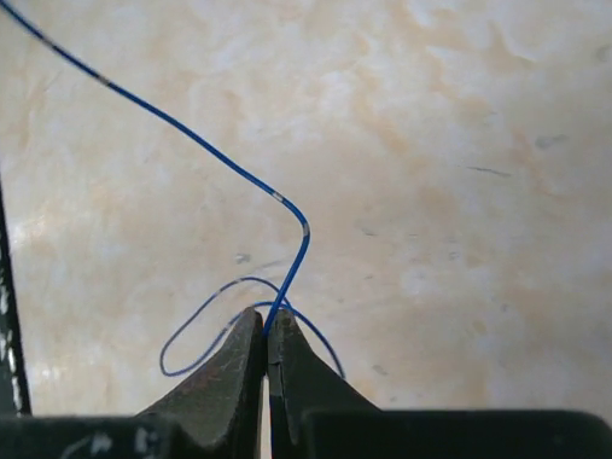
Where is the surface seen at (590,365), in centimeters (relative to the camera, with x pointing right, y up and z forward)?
(10.7, -5.1, 19.8)

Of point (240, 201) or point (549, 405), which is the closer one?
point (549, 405)

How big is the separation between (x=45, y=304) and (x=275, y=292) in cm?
15.6

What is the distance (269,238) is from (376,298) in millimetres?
60

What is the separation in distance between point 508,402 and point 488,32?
0.15 meters

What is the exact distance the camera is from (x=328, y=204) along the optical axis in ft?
0.80

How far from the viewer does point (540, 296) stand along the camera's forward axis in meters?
0.21

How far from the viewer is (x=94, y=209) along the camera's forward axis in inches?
11.85

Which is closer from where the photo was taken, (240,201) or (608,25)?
(608,25)

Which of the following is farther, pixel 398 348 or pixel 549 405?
pixel 398 348

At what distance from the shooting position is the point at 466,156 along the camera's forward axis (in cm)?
22.3

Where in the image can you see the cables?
(170,123)

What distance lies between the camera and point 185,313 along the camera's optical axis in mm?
270

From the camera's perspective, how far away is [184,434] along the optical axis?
3.8 centimetres

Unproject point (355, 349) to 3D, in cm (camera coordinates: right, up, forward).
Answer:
(2.2, -5.4, 23.3)

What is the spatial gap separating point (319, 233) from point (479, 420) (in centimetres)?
21.2

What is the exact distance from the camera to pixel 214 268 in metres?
0.27

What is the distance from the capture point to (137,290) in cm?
28.3
